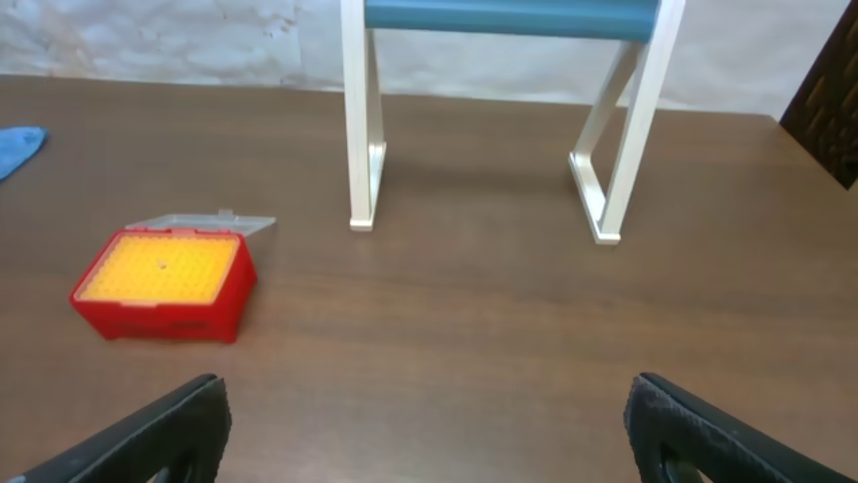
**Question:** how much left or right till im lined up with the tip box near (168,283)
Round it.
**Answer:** Centering the tool tip on the tip box near (168,283) calls for a sideways translation of 23 cm to the left.

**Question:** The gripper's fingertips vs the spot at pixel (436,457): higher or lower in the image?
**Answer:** The gripper's fingertips are higher in the image.

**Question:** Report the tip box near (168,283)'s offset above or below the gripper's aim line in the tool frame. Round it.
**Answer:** In gripper coordinates, the vertical correction needed to align with the tip box near (168,283) is 13 cm down.

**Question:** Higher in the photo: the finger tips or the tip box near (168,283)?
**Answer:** The tip box near (168,283) is higher in the photo.

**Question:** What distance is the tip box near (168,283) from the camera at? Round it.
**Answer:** The tip box near (168,283) sits 37 cm from the camera.

